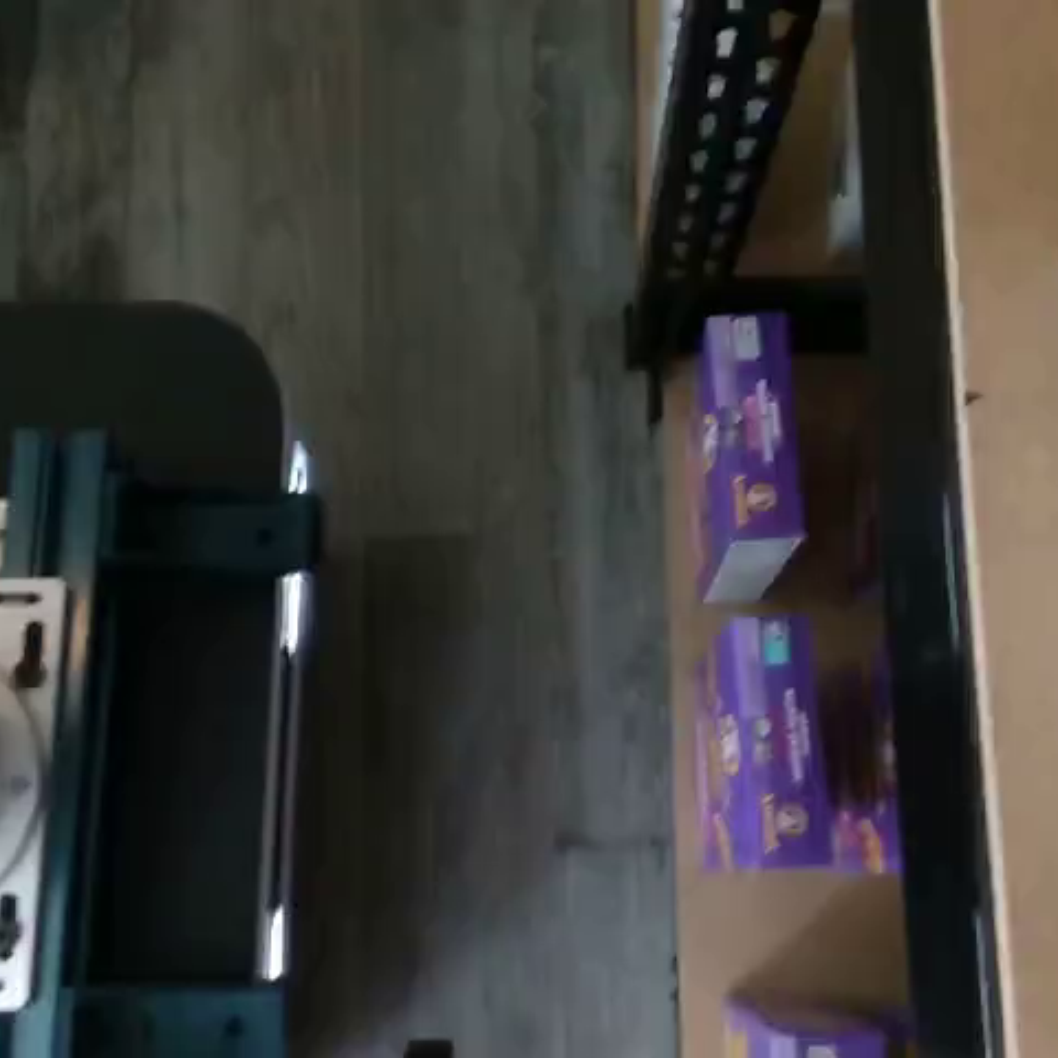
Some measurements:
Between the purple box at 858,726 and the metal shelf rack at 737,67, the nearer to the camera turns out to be the metal shelf rack.
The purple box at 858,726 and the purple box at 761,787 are 5.5 inches apart.
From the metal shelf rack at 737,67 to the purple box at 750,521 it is 9.6 inches.
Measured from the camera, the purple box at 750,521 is 30.0 inches away.
